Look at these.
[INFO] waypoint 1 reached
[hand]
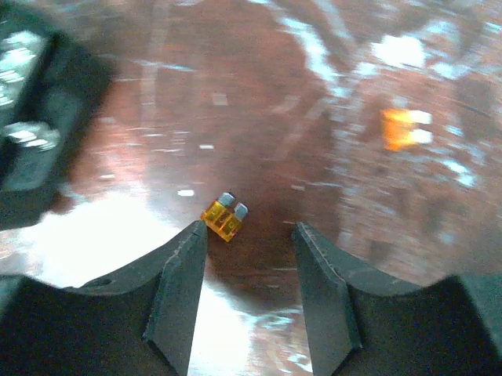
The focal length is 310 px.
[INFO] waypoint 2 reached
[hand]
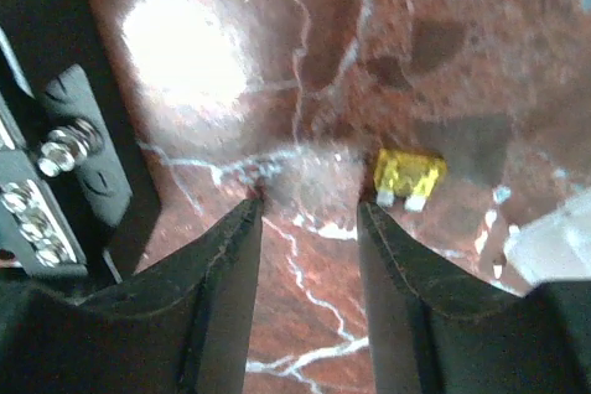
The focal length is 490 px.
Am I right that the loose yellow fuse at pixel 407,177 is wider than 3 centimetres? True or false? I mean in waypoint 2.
false
